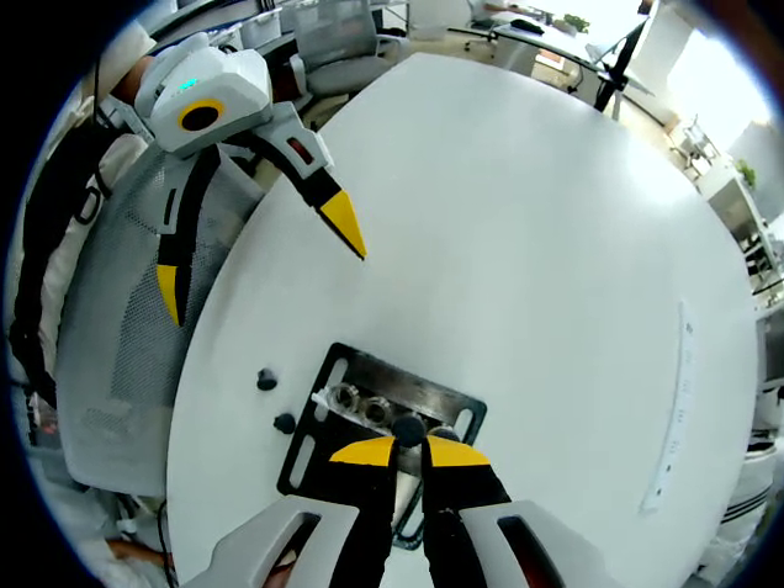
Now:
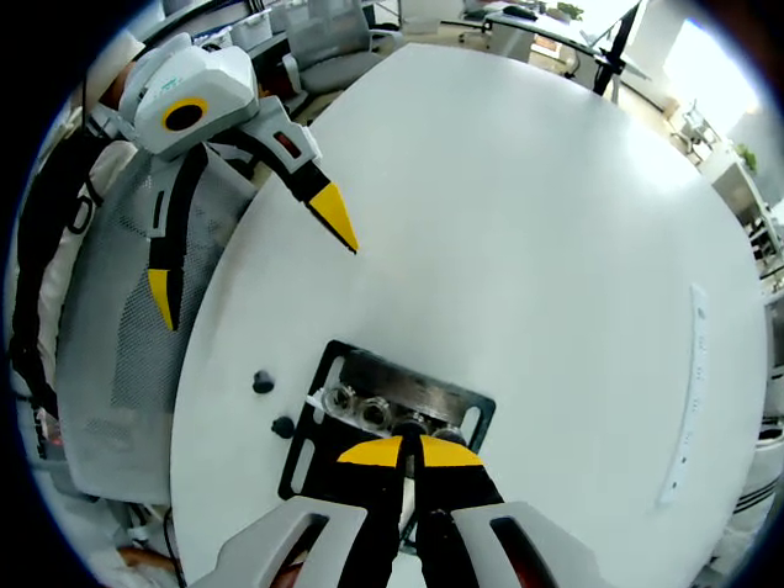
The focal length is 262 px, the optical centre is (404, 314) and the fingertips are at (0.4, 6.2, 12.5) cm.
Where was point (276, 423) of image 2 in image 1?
[278, 419]
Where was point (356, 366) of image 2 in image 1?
[359, 367]
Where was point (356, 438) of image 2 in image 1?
[355, 435]
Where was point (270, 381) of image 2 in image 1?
[273, 379]
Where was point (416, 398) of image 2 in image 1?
[414, 399]
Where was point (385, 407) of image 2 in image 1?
[386, 406]
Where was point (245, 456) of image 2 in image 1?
[245, 452]
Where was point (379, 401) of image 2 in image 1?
[380, 400]
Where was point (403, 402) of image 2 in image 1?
[402, 402]
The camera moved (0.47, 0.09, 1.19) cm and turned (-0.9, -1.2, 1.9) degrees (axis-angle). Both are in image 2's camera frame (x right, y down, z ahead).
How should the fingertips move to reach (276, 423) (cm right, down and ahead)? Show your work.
Match in image 1: (278, 419)
Lens distortion: too large to triangulate
Depth ≈ 18.0 cm
Right of the camera ≈ -10.3 cm
Down from the camera ≈ 8.8 cm
From the fingertips = (right, down, depth) - fingertips = (-10.3, 8.8, 18.0) - (0.4, 6.2, 12.5) = (-10.7, 2.6, 5.5) cm
Between the fingers? no
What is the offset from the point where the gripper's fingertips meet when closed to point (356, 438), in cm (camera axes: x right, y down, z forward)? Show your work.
Match in image 1: (355, 435)
Lens distortion: small
With the camera's turn undone = (355, 435) rotated by (0.9, 1.2, -1.9) degrees = (365, 431)
Parallax in x = 365 - 356 = 9 px, too small to triangulate
Depth ≈ 17.9 cm
Right of the camera ≈ -3.6 cm
Down from the camera ≈ 9.3 cm
From the fingertips = (right, down, depth) - fingertips = (-3.6, 9.3, 17.9) - (0.4, 6.2, 12.5) = (-4.0, 3.1, 5.4) cm
Between the fingers? no
